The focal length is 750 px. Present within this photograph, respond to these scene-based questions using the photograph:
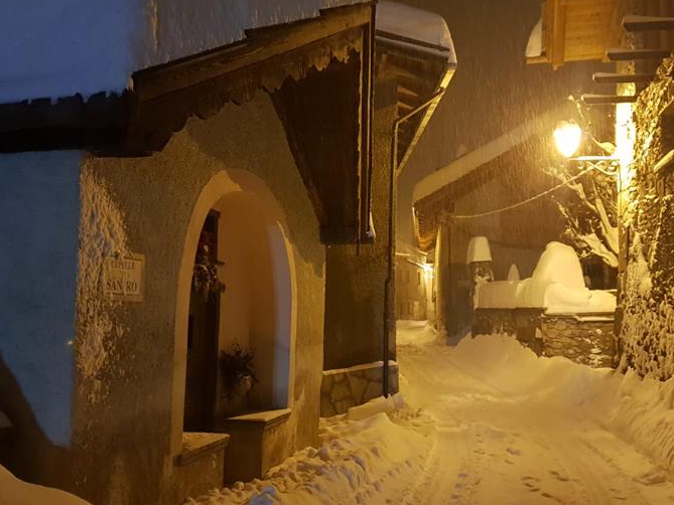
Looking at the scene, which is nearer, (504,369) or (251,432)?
(251,432)

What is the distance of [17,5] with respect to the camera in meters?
4.23

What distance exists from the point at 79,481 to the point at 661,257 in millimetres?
7761

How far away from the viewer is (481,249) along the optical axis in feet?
77.4

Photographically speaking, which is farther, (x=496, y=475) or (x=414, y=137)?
(x=414, y=137)

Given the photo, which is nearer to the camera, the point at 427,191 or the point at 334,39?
the point at 334,39

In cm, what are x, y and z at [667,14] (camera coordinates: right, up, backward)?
(471, 340, -1076)

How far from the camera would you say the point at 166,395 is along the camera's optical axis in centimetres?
528

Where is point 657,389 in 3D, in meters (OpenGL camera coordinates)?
(3.84, -1.65, -9.11)

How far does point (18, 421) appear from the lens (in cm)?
418

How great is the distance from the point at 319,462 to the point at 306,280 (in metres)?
2.23

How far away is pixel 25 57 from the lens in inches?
161

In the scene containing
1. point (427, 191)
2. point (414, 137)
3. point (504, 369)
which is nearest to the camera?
point (414, 137)

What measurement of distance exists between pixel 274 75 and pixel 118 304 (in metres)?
1.96

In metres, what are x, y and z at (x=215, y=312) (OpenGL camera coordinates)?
(-1.23, -0.61, -7.52)

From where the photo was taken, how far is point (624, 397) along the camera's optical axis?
10.4 metres

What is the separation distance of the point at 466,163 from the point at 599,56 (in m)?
7.24

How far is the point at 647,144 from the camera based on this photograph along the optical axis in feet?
34.3

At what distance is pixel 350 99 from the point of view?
7.27 m

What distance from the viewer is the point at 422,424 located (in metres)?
10.6

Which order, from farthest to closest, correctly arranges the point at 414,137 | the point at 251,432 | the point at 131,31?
the point at 414,137
the point at 251,432
the point at 131,31

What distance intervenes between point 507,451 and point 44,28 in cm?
663

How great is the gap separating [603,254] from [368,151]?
1287cm
